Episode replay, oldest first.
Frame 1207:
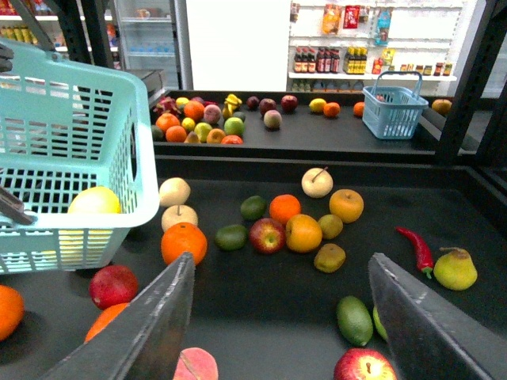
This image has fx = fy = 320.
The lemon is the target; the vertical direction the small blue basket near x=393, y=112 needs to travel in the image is down.
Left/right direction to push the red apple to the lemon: left.
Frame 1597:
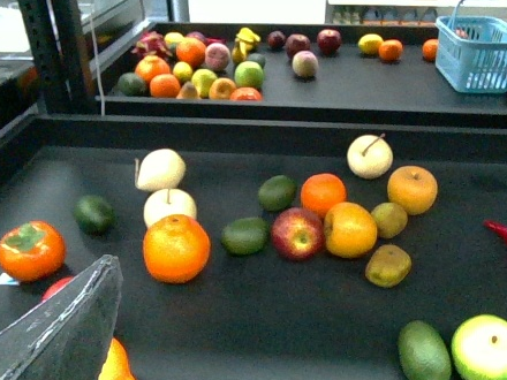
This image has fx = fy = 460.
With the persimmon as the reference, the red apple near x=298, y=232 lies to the right in the picture.
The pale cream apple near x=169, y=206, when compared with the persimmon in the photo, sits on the right.
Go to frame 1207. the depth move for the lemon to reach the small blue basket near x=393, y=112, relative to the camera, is farther
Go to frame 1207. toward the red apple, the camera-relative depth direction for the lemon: farther
